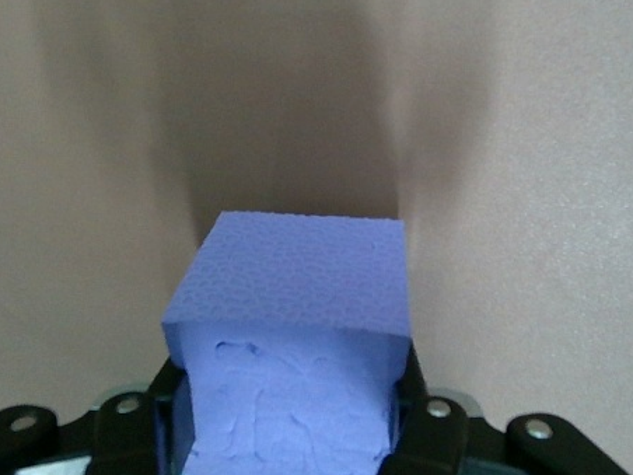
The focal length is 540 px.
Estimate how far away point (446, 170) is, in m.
0.171
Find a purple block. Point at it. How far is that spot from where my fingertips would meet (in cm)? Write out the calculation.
Where the fingertips would meet: at (297, 376), depth ≈ 16.4 cm
Purple block: at (286, 320), depth ≈ 12.4 cm
Ahead = object depth - fingertip depth = 12.4 - 16.4 = -4.0 cm
Right of the fingertips ≈ 0.0 cm
Down from the fingertips ≈ -2.8 cm
Distance = sqrt(ahead^2 + right^2 + down^2) = sqrt((-4.0)^2 + 0.0^2 + (-2.8)^2) = 4.9 cm
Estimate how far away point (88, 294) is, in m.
0.218
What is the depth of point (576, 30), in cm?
15.0
